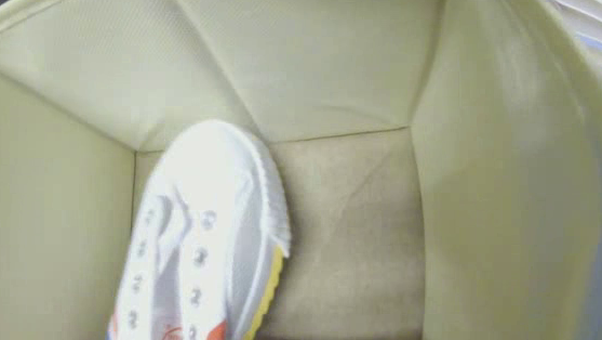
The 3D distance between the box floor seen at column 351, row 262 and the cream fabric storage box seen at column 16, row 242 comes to 191 mm.
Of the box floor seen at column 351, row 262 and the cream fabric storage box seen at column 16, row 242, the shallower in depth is the cream fabric storage box.
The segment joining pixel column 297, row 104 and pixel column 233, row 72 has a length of 47 mm.
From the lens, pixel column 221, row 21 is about 123 mm away.
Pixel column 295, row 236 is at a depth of 228 mm.
